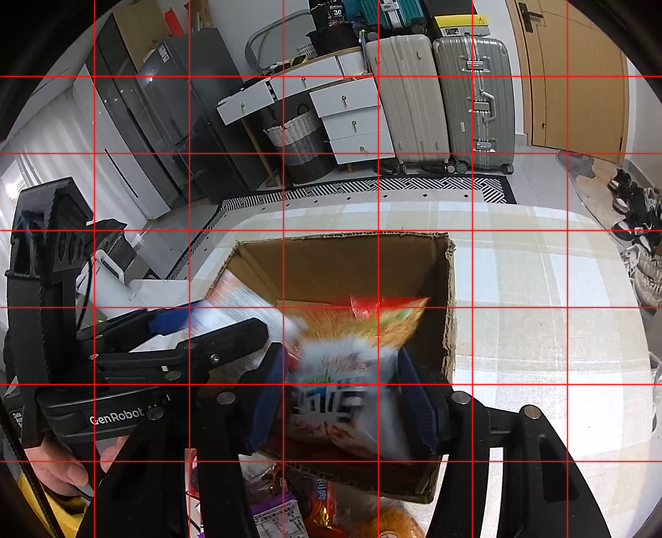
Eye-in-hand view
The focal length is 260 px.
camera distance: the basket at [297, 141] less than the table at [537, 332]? No
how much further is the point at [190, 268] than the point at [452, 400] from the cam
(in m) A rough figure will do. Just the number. 1.5
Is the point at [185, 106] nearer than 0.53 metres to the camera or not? No
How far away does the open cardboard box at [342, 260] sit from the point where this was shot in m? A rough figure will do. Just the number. 0.2
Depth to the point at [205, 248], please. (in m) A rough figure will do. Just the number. 1.7
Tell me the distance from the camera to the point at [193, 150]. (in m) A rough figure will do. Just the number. 1.7
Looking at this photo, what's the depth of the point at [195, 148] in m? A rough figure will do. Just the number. 1.6
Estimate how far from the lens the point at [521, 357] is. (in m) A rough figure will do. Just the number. 0.2
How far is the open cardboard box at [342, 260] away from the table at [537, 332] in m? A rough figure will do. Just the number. 0.2
